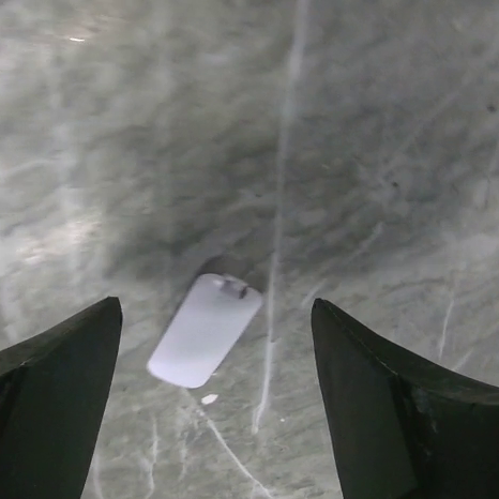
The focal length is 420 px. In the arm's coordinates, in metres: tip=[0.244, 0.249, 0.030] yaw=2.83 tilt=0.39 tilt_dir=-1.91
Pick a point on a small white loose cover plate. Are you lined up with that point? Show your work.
Small white loose cover plate: pixel (203, 329)
Where the gripper would land: (215, 287)
Gap right in the image ≈ -0.006 m
Gap up in the image ≈ -0.019 m
Image right, in the arm's axes = (cos(yaw), sin(yaw)) = (cos(2.83), sin(2.83)) = (-0.952, 0.307)
Image up, in the arm's axes = (-sin(yaw), cos(yaw)) = (-0.307, -0.952)
Move = gap right · image right + gap up · image up = -0.006 · (-0.952, 0.307) + (-0.019) · (-0.307, -0.952) = (0.012, 0.016) m
New position = tip + move = (0.244, 0.249) + (0.012, 0.016) = (0.256, 0.265) m
Length of the move = √(0.012² + 0.016²) = 0.02000 m
Lined up (within 0.02 m)? 0.02000 ≥ 0.02, so no
